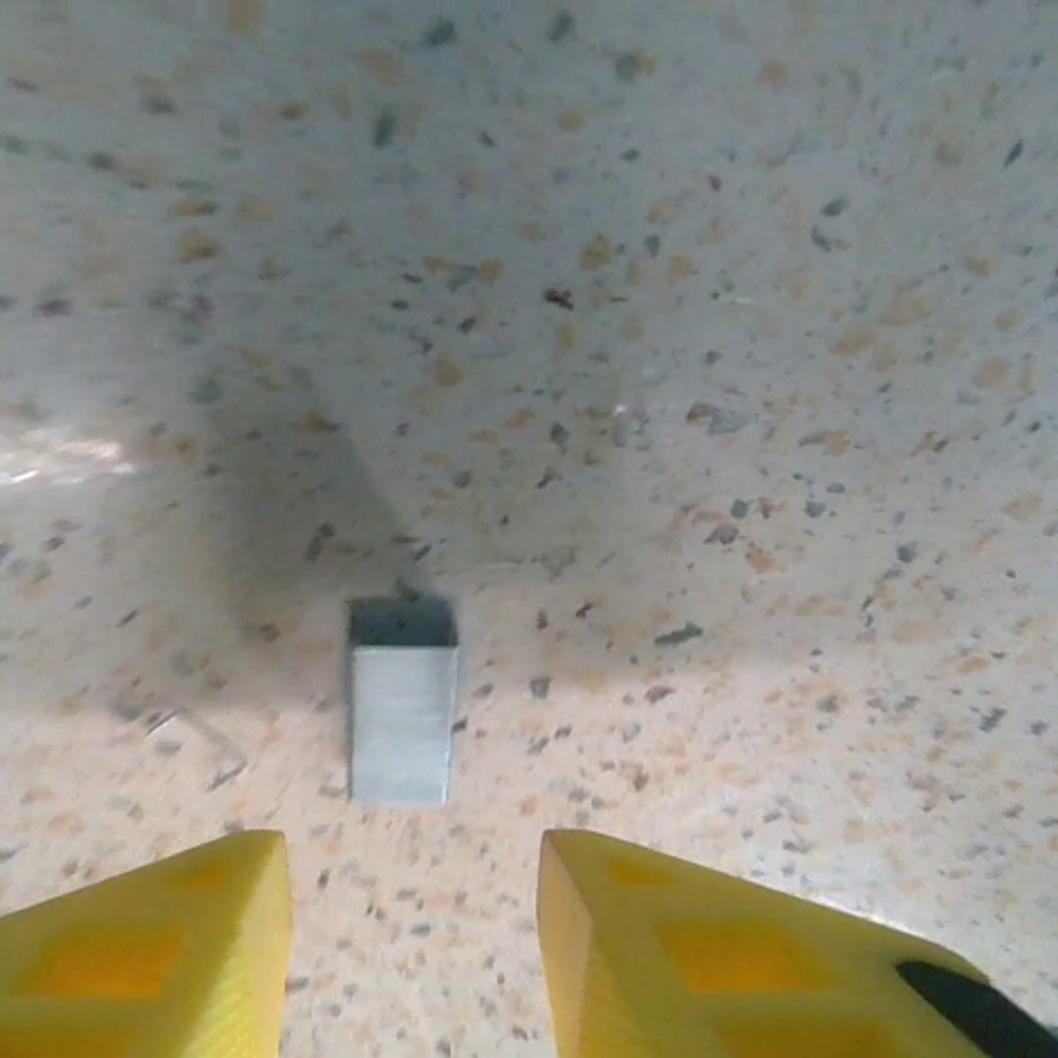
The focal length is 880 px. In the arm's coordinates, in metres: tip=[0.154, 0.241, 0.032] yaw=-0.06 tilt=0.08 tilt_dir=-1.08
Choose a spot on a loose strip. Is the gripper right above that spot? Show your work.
Loose strip: at (404, 700)
Where the gripper would land: (405, 746)
Gap right in the picture ~ 0.000 m
Gap up in the picture ~ 0.008 m
Picture right, in the arm's axes = (cos(yaw), sin(yaw)) = (cos(-0.06), sin(-0.06)) = (0.998, -0.060)
Picture up, in the arm's axes = (-sin(yaw), cos(yaw)) = (0.060, 0.998)
Move = gap right * picture right + gap up * picture up = 0.000 * (0.998, -0.060) + 0.008 * (0.060, 0.998) = (0.000, 0.008) m
Goal = tip + move = (0.154, 0.241) + (0.000, 0.008) = (0.154, 0.249) m
Distance to move = sqrt(0.000**2 + 0.008**2) = 0.008 m
Lined up (within 0.02 m)? 0.008 < 0.02, so yes
